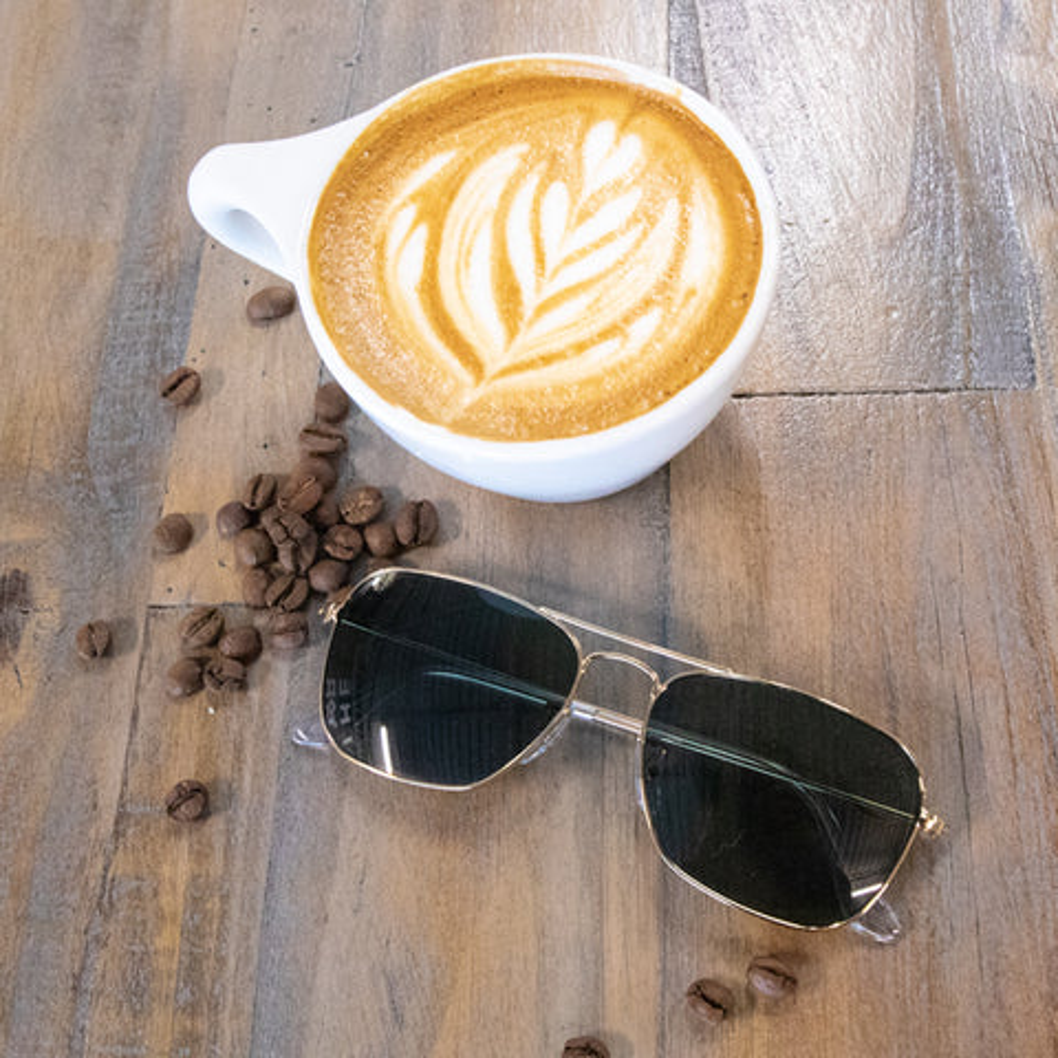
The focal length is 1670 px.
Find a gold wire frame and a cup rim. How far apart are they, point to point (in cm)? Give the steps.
Gold wire frame: at (620, 726), depth ≈ 36.4 cm
Cup rim: at (629, 426), depth ≈ 32.8 cm
Difference across the image ≈ 6.3 cm
Depth difference = 36.4 - 32.8 = 3.6 cm
Distance = √(difference across the image² + depth difference²) = √(6.3² + 3.6²) = 7.3 cm
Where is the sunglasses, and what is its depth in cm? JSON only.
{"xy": [697, 741], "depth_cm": 35.6}
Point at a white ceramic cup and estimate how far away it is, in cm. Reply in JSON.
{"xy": [527, 470], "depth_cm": 33.4}
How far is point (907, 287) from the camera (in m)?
0.398
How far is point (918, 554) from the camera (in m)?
0.373
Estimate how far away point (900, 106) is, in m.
0.420
